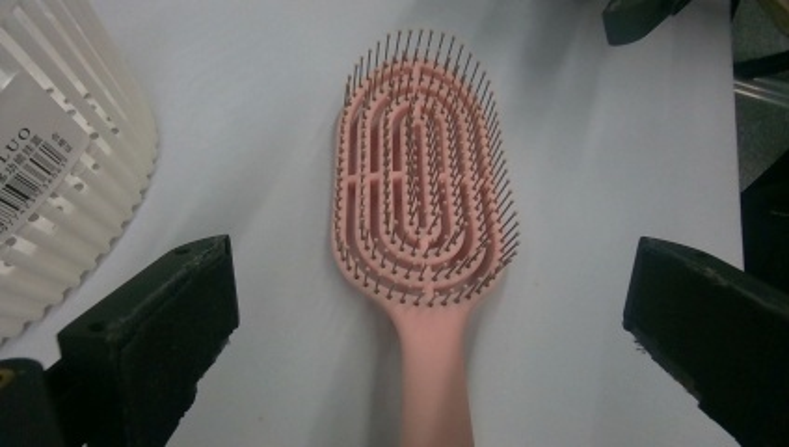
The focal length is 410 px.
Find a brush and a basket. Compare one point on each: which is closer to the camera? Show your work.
Brush: at (423, 196), depth ≈ 16.9 cm
Basket: at (64, 187), depth ≈ 12.6 cm
Depths: 12.6 < 16.9
Closer to the camera: basket
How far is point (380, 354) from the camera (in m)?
0.154
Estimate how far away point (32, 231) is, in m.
0.121
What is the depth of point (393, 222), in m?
0.162
